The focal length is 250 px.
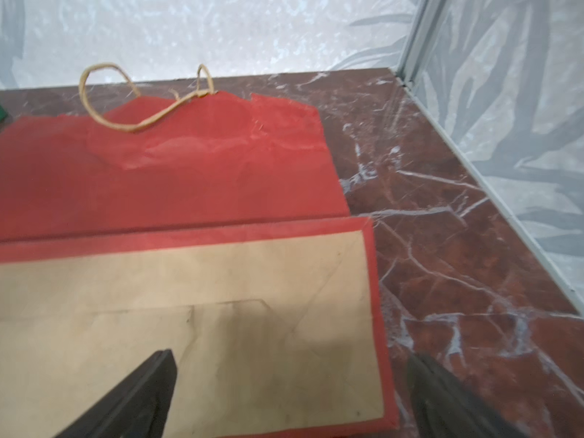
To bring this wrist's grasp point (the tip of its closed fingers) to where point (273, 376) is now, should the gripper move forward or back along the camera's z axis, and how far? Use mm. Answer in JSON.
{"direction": "forward", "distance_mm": 37}

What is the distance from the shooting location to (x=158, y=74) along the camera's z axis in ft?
1.214

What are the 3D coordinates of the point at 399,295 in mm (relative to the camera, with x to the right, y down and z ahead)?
(81, 54, 186)

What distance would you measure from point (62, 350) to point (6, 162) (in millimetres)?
184

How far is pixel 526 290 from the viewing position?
19.2 cm

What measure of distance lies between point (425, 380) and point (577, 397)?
0.525 ft

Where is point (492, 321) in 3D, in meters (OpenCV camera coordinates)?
(0.144, 0.069, 0.178)

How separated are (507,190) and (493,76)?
130 mm

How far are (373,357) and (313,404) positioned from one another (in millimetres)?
41

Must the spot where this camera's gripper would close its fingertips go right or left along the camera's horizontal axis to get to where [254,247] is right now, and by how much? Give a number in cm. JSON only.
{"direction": "left", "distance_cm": 2.1}

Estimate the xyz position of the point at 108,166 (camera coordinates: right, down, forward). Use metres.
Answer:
(-0.163, -0.043, 0.215)

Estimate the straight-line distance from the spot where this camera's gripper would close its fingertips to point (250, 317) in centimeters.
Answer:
4.6

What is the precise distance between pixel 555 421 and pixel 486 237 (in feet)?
0.395

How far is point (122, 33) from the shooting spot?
329 mm

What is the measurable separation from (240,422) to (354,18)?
461 mm

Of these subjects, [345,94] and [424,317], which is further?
[345,94]

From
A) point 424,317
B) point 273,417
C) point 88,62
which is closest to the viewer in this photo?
point 273,417

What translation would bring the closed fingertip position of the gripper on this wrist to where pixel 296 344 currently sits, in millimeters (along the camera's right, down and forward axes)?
(3, 14, 41)

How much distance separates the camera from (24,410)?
0.399ft

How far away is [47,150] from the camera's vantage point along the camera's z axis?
8.56 inches

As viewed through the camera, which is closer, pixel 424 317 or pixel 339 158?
pixel 424 317

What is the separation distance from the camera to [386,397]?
0.138m

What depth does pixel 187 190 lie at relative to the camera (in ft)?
0.681

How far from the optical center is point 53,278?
5.12 inches

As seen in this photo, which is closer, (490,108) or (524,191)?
(524,191)

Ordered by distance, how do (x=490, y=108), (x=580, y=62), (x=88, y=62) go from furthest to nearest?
(x=88, y=62) → (x=490, y=108) → (x=580, y=62)

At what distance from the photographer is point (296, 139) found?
241 mm
